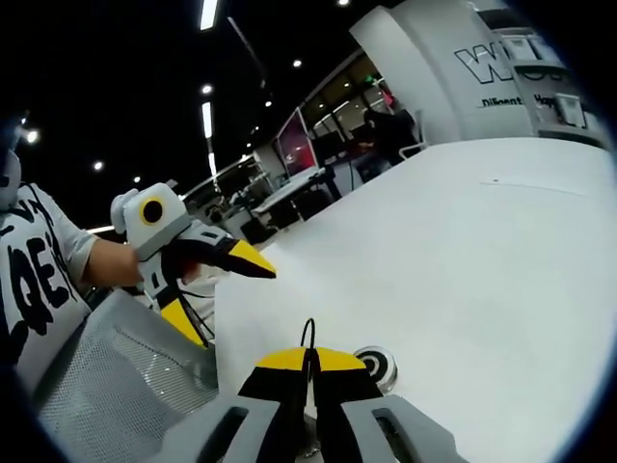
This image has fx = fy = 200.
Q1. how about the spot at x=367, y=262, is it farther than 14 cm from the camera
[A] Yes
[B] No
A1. A

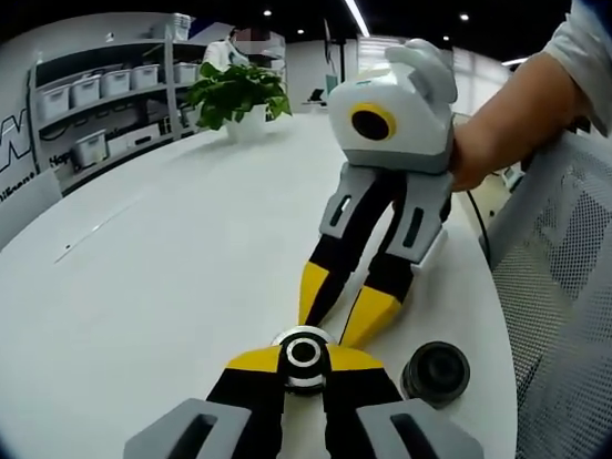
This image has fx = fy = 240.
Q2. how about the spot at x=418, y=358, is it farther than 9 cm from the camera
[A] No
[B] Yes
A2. B

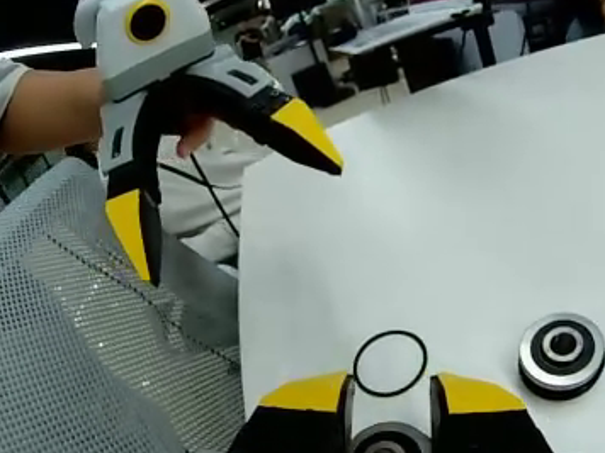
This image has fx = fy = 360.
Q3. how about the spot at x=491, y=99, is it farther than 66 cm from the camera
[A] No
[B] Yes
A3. A

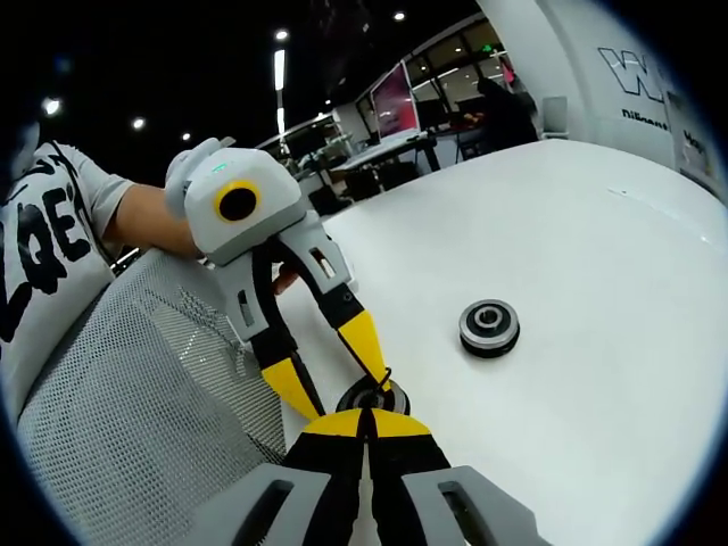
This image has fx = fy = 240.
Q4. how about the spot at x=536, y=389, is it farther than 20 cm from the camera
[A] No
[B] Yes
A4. A

